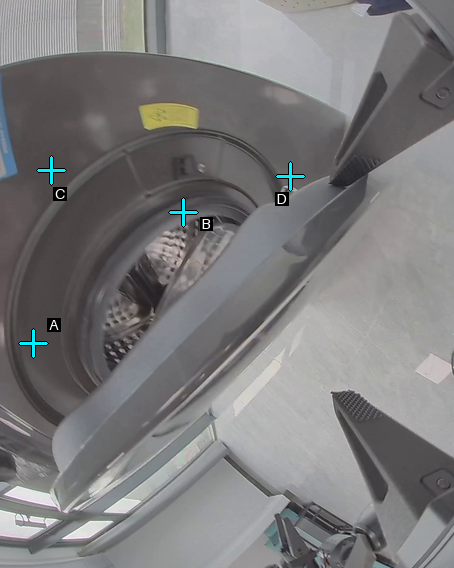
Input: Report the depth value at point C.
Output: about 11.0 centimeters
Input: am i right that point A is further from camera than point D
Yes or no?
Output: no
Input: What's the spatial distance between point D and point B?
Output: about 20.2 centimeters
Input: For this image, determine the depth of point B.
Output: about 21.4 centimeters
